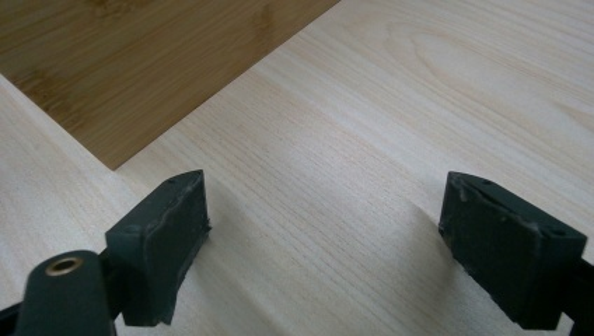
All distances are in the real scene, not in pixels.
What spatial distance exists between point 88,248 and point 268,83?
3.64 inches

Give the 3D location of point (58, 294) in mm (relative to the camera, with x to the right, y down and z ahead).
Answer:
(-38, 20, 48)

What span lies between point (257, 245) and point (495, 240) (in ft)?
0.219

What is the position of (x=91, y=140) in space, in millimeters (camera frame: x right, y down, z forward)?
(-67, -9, 99)

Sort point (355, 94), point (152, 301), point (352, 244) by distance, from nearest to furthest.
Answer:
1. point (152, 301)
2. point (352, 244)
3. point (355, 94)

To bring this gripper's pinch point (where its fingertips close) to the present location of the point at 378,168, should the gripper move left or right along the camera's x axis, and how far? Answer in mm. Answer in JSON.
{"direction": "right", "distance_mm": 22}

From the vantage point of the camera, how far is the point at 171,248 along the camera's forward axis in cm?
6.7

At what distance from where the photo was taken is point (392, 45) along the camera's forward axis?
149mm

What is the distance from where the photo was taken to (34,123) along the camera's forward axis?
0.410 ft

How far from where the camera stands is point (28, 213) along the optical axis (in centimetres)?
10.6

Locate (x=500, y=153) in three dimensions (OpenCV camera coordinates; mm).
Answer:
(79, -6, 117)

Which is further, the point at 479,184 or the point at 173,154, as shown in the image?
the point at 173,154

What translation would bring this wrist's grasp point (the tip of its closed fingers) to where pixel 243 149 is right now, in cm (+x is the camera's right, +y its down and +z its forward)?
(-3.0, -1.4, 0.6)

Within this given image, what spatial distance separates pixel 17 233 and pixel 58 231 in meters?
0.013

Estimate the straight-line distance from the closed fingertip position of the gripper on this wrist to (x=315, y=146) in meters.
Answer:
0.017

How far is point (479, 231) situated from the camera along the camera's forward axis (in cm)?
7.3

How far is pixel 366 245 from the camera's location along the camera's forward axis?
100mm

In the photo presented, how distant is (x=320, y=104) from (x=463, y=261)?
79mm

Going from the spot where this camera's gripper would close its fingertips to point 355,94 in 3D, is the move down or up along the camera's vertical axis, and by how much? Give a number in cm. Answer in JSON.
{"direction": "up", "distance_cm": 3.8}

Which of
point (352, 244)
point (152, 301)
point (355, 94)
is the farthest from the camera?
point (355, 94)

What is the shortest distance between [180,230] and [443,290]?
3.10 inches

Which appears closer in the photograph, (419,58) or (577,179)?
(577,179)

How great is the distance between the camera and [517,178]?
110mm

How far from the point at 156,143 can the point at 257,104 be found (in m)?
0.043

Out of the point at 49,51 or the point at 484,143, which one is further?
the point at 484,143

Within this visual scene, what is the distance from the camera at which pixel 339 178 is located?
112 millimetres

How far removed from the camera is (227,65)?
0.128 meters
